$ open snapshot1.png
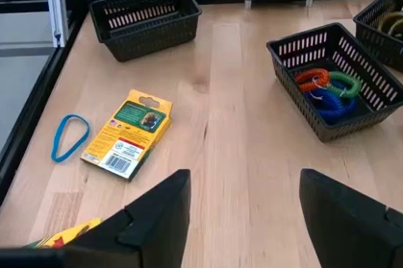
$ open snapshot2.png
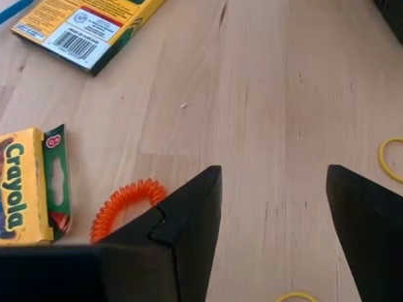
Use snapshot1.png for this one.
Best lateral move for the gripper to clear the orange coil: left.
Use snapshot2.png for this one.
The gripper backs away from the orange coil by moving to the right.
